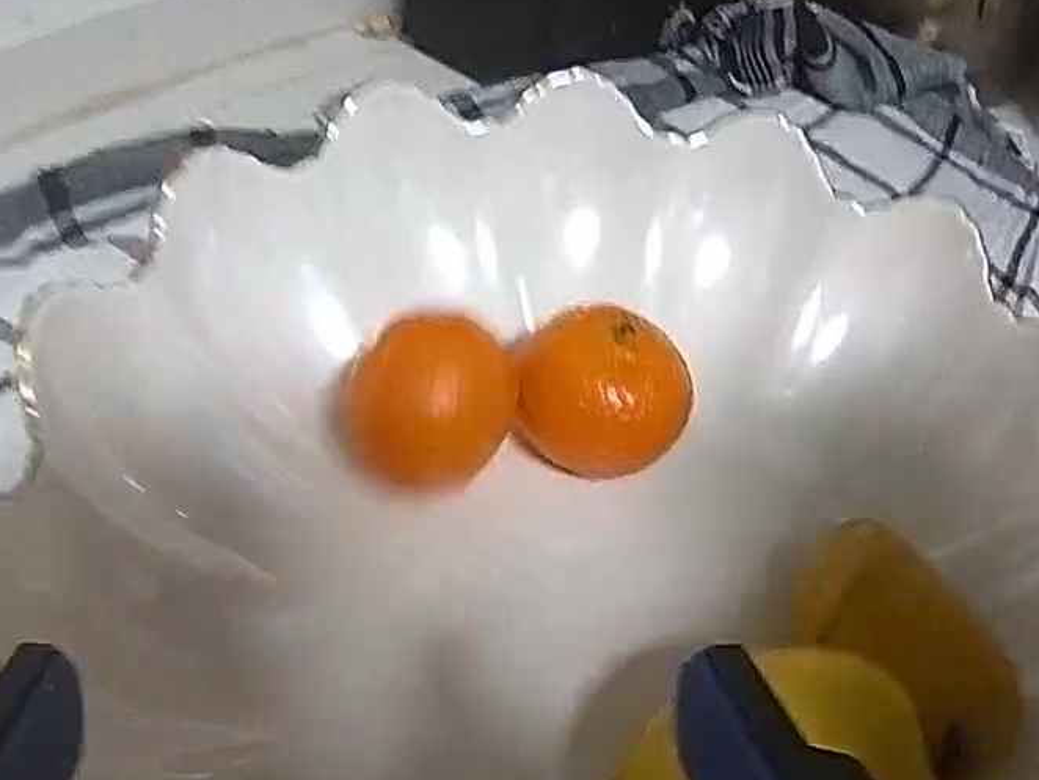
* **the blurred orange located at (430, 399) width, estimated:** 1.8 in
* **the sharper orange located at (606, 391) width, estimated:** 1.8 in
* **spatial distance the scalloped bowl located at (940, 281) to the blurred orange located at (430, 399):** 6.4 in
